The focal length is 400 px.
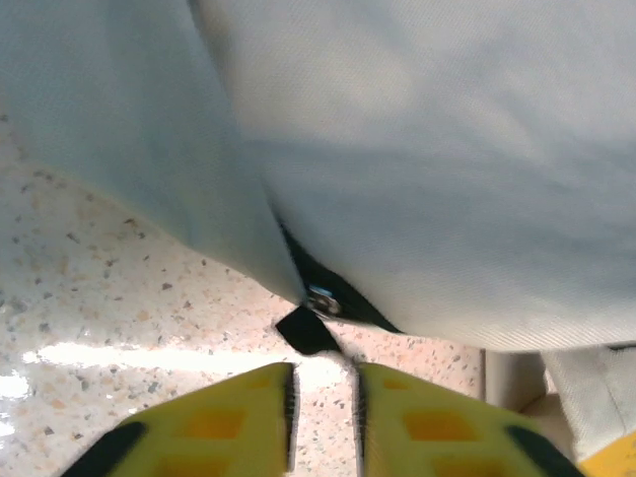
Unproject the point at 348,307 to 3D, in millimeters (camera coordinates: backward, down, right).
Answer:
(-111, 19, 9)

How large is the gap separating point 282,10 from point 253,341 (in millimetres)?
109

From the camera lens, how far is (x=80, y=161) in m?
0.11

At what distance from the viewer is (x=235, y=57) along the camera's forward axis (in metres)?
0.12

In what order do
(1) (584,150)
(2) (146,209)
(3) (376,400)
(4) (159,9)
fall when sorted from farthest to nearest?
(1) (584,150)
(2) (146,209)
(4) (159,9)
(3) (376,400)

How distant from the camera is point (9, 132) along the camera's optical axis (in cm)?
10.3

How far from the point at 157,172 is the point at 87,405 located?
78mm

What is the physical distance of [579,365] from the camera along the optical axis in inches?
6.22

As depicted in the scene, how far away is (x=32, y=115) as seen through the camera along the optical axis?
103mm

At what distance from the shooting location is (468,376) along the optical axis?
196mm

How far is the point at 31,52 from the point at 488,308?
13.8 centimetres

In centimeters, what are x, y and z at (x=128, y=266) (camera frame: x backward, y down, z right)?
(-12.2, 0.9, -5.9)

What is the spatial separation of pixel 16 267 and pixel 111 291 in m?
0.03

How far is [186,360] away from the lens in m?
0.14

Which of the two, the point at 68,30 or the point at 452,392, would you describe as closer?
the point at 452,392

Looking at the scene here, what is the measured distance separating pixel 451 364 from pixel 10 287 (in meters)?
0.18

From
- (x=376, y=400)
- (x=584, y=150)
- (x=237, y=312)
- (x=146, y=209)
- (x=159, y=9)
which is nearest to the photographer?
(x=376, y=400)

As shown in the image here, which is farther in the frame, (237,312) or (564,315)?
(237,312)

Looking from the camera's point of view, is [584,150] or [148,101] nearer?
[148,101]

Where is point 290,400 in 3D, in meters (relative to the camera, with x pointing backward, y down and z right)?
(-0.078, 0.032, -0.005)

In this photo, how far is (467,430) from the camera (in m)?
0.06

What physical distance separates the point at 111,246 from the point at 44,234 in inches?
0.68

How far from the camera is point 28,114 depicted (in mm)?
103
